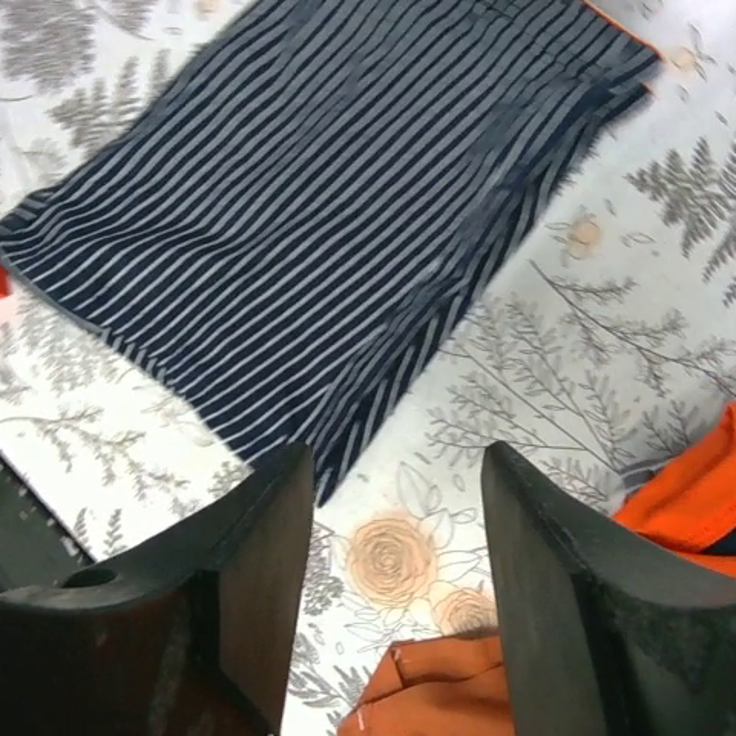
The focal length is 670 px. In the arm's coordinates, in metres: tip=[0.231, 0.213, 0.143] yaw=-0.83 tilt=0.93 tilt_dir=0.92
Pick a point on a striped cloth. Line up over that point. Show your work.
Striped cloth: at (273, 241)
Going straight down, the gripper lands at: (478, 429)
Offset right in the picture ~ -0.090 m
Offset up in the picture ~ 0.085 m
Picture right, in the arm's axes = (cos(yaw), sin(yaw)) = (cos(-0.83), sin(-0.83)) = (0.675, -0.738)
Picture up, in the arm's axes = (-sin(yaw), cos(yaw)) = (0.738, 0.675)
Move = offset right * picture right + offset up * picture up = -0.090 * (0.675, -0.738) + 0.085 * (0.738, 0.675) = (0.002, 0.124) m
Target = tip + move = (0.231, 0.213) + (0.002, 0.124) = (0.233, 0.337) m
Length of the move = sqrt(0.002**2 + 0.124**2) = 0.124 m
Already lined up (within 0.02 m)? 0.124 >= 0.02, so no
